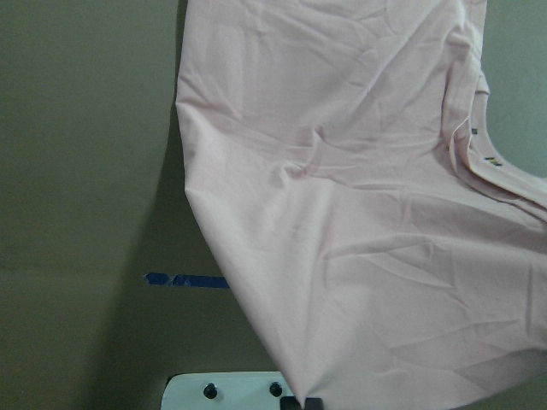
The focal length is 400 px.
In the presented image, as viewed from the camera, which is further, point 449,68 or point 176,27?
point 449,68

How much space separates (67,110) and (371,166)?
285 millimetres

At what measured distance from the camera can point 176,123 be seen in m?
0.348

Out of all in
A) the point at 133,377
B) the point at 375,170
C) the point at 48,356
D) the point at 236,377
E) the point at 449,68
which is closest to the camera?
the point at 48,356

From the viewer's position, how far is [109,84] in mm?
330

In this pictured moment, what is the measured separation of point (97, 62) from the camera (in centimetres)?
32.7

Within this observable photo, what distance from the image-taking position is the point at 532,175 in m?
0.476

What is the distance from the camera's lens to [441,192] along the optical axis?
1.385 ft

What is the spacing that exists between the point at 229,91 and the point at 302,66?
7.8 centimetres

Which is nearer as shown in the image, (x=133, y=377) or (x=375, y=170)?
(x=133, y=377)

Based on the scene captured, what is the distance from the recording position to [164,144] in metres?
0.344

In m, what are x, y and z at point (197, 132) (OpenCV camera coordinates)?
(-0.066, -0.065, 0.347)

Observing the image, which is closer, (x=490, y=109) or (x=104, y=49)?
(x=104, y=49)

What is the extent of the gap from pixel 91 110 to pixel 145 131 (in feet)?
0.146

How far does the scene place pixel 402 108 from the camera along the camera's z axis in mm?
424

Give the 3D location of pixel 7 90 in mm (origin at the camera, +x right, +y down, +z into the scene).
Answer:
(-207, -91, 306)

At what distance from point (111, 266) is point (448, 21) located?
43.3 centimetres

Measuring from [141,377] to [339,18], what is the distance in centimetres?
38.5

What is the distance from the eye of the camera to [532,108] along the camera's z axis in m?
0.487

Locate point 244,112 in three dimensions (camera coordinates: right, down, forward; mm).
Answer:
(-28, -88, 366)

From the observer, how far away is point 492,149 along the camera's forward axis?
460 millimetres

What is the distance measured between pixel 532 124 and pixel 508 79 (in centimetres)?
6.5

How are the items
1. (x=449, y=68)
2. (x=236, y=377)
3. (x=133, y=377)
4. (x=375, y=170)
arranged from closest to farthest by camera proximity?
(x=133, y=377) < (x=236, y=377) < (x=375, y=170) < (x=449, y=68)
